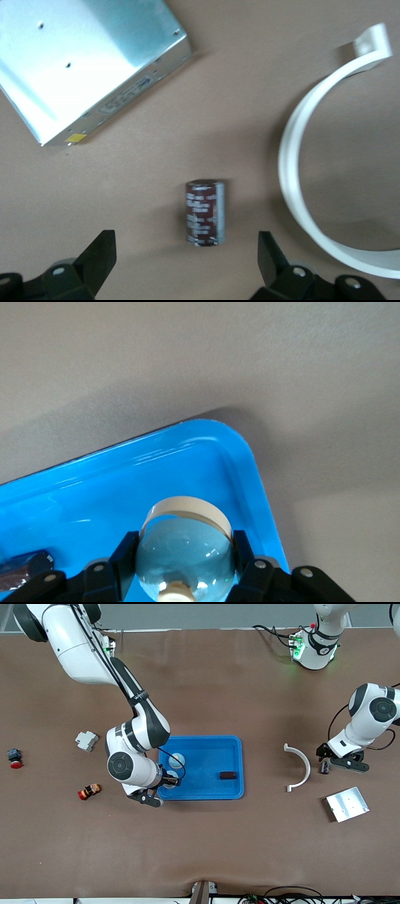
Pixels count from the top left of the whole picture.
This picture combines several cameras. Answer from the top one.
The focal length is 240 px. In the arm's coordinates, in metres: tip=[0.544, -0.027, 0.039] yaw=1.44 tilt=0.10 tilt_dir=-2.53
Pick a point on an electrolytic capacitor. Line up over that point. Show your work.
Electrolytic capacitor: at (204, 213)
Where the gripper would land: (190, 235)
Offset right in the picture ≈ 0.011 m
Offset up in the picture ≈ 0.018 m
Picture right, in the arm's axes = (cos(yaw), sin(yaw)) = (cos(1.44), sin(1.44)) = (0.130, 0.991)
Picture up, in the arm's axes = (-sin(yaw), cos(yaw)) = (-0.991, 0.130)
Move = offset right · picture right + offset up · picture up = 0.011 · (0.130, 0.991) + 0.018 · (-0.991, 0.130) = (-0.016, 0.013) m
New position = tip + move = (0.544, -0.027) + (-0.016, 0.013) = (0.528, -0.014) m
Length of the move = √((-0.016)² + 0.013²) = 0.021 m
Lined up before the move (within 0.02 m)? 0.021 ≥ 0.02, so no
